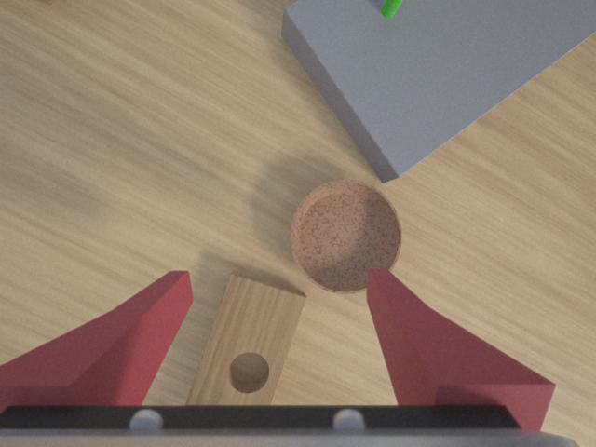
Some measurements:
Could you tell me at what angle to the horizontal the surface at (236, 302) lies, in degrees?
0 deg
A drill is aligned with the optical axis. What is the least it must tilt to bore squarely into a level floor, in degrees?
7 deg
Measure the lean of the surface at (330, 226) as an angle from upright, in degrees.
90 deg
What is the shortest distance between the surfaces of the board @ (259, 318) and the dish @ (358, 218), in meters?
0.008 metres
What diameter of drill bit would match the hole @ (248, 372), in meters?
0.019 metres
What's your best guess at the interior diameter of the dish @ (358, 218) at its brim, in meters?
0.052 metres
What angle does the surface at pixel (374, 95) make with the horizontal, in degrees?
0 deg
